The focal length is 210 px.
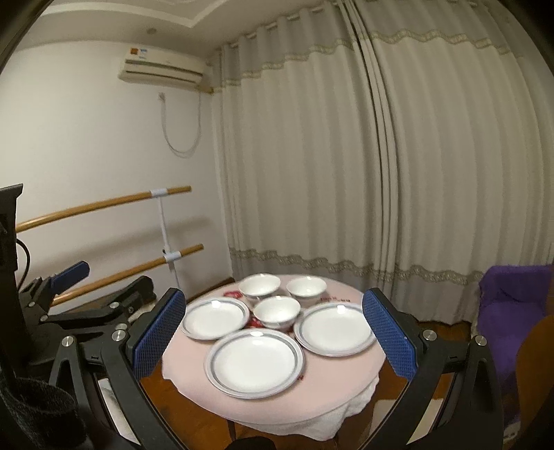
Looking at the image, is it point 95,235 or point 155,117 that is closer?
point 95,235

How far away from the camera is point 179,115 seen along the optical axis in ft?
5.386

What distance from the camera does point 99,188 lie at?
1175 mm

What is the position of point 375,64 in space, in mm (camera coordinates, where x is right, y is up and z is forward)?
(675, 1079, 970)

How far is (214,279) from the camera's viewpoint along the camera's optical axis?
2147 millimetres

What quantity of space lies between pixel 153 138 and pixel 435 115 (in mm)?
2107

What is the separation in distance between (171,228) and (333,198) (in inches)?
53.37

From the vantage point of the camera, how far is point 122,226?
132.7 centimetres

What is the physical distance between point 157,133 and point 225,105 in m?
0.671

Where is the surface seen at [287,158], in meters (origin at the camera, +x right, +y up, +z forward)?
(0.104, 0.531, 1.555)

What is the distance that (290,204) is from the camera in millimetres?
1631

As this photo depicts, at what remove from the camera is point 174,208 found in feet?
5.657

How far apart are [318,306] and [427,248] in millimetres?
1042

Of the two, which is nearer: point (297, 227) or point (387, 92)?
point (387, 92)

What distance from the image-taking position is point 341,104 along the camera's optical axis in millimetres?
1199

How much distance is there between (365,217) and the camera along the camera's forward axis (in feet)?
4.258

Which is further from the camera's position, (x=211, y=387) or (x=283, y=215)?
(x=283, y=215)

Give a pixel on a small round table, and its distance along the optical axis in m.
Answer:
[353, 377], 0.326 m
